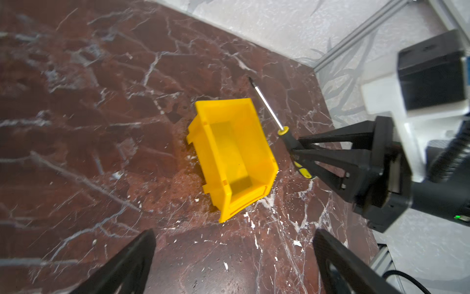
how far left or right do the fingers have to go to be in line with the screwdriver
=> Best guess: 7.6 cm to the right.
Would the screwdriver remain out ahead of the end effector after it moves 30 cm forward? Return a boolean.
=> false
